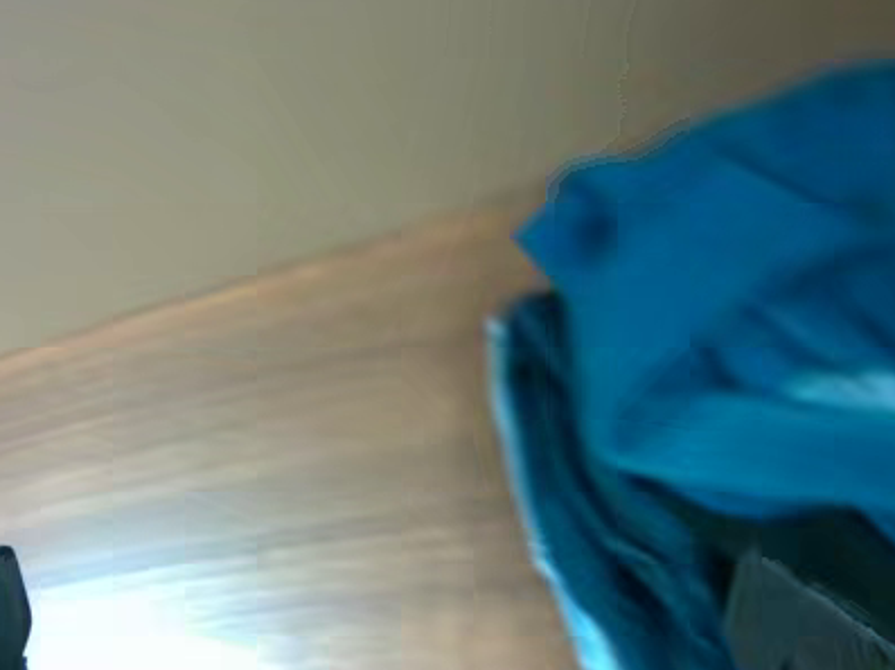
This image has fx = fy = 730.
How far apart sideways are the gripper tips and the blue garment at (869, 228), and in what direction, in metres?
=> right: 0.168 m
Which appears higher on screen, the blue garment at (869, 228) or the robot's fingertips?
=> the blue garment at (869, 228)
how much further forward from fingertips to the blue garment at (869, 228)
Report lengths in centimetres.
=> roughly 17.7 cm
